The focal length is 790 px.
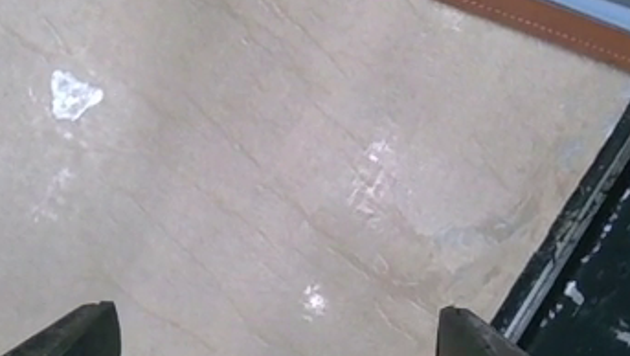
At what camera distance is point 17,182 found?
271 millimetres

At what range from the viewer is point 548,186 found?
0.297m

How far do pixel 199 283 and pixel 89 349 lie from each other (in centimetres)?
16.8

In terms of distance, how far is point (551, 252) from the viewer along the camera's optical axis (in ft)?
1.002

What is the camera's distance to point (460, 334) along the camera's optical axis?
127 mm

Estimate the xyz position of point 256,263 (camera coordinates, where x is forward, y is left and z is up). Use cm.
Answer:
(29.1, 2.2, -3.2)

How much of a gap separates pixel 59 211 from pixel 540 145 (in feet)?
0.574

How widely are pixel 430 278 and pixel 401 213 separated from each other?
0.097 feet

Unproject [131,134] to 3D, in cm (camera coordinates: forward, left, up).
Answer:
(27.1, 6.3, 1.5)

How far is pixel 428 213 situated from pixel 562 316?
2.83 inches

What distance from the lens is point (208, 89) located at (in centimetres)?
27.0

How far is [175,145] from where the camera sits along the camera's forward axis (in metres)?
0.274

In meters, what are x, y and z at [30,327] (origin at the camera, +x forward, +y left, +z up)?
(0.288, 0.104, -0.055)

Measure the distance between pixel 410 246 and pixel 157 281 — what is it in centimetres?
9.5

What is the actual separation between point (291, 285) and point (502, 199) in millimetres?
86

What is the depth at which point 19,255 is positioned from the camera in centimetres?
27.9

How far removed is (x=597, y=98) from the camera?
0.288 meters

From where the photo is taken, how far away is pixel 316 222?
0.289 metres
